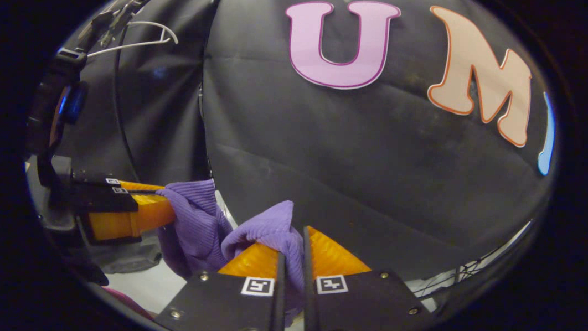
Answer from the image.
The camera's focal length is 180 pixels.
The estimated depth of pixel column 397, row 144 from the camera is 0.353 m.
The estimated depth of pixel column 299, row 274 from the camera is 0.089 m.
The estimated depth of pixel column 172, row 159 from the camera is 0.617 m.
